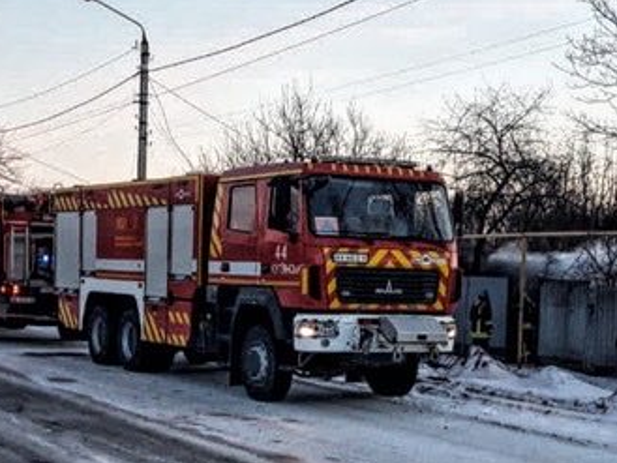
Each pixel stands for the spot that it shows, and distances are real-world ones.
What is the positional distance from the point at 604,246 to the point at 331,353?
271 inches

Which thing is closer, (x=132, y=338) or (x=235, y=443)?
(x=235, y=443)

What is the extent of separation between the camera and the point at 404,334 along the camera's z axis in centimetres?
1375

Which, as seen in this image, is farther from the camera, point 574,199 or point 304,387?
point 574,199

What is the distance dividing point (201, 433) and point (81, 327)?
8432 mm

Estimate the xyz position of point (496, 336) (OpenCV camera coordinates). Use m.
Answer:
(3.04, 1.71, 18.82)

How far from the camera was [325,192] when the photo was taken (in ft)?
45.0

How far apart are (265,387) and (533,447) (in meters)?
4.04

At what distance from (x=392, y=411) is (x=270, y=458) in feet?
12.1

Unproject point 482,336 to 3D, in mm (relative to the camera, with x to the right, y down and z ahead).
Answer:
(2805, 1699, 18670)

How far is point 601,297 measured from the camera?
1719 cm

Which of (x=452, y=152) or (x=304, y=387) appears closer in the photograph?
(x=304, y=387)

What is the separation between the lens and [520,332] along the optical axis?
18219 mm

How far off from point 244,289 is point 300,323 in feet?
4.57

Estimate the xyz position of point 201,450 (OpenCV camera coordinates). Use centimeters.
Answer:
(-95, 194, 1013)

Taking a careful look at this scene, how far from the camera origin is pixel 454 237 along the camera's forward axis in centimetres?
1447

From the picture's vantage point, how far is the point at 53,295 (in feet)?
74.5

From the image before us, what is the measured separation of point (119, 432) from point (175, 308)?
5.09 meters

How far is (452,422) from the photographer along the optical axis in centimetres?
1242

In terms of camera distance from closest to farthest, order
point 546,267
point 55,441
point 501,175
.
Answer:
point 55,441
point 546,267
point 501,175

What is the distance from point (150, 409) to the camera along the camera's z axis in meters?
12.8

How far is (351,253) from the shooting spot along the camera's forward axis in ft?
44.5

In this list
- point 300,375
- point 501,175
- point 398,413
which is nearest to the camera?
point 398,413
